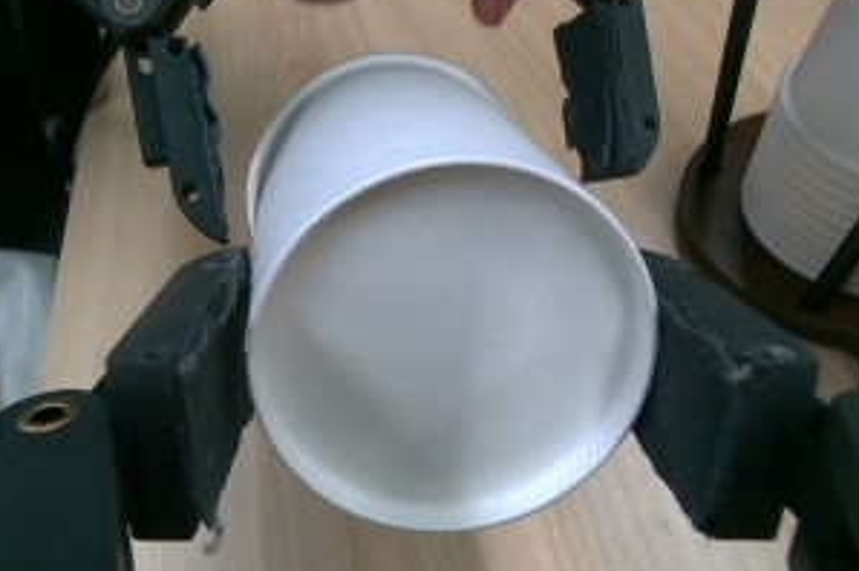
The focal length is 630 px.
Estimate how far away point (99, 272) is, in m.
0.28
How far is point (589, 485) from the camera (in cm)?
19.0
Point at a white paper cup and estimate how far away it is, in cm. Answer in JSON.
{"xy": [451, 344], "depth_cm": 8.2}
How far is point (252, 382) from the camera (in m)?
0.08
